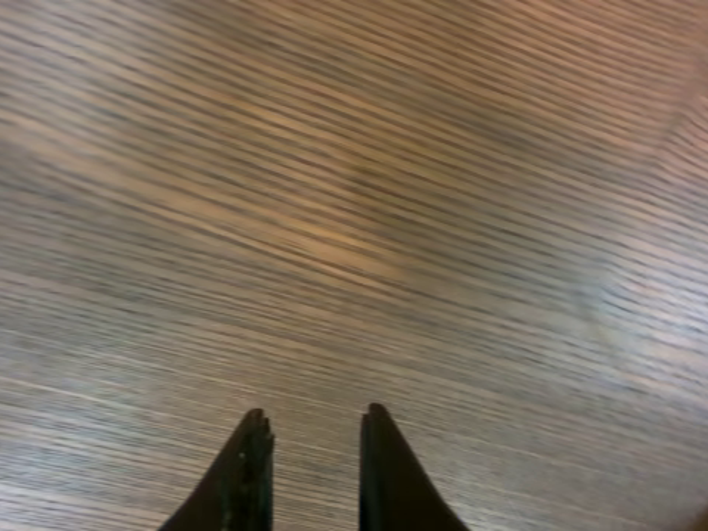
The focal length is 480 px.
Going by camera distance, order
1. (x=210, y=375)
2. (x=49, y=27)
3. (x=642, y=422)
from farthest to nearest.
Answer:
(x=642, y=422)
(x=210, y=375)
(x=49, y=27)

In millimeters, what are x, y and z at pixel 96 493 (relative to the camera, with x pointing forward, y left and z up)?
(138, 78, -69)

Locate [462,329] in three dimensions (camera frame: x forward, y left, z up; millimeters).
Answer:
(142, -31, -19)

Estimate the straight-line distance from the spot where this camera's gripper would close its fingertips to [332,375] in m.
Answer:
0.04

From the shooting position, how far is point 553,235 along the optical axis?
0.456ft

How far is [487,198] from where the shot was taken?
0.439 feet

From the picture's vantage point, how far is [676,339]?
0.15 m

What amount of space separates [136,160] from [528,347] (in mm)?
122

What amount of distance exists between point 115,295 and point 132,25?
2.70 inches

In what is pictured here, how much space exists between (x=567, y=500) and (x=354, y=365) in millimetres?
88

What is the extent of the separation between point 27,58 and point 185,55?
0.124ft

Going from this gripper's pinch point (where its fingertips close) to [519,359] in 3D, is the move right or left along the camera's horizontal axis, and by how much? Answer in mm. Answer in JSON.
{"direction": "right", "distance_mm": 58}

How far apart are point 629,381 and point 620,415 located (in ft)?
0.04

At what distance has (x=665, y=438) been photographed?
0.16 meters

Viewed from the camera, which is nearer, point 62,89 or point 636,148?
point 62,89

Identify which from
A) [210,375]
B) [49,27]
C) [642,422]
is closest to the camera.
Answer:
[49,27]

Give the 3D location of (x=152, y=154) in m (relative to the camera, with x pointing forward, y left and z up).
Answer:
(0.118, 0.052, 0.028)

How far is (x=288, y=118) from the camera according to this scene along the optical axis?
0.398 feet

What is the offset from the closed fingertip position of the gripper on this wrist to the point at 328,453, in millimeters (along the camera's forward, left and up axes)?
(51, 0, -23)

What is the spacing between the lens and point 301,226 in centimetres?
12.8

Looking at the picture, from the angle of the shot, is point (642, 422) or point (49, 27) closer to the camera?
point (49, 27)

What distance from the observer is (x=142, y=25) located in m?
0.11

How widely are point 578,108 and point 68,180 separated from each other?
0.14 m

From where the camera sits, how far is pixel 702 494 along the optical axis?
16.8 cm

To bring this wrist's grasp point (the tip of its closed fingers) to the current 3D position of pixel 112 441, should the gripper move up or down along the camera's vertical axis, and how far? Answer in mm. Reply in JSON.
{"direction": "down", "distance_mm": 18}

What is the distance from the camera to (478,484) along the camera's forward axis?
0.510 ft
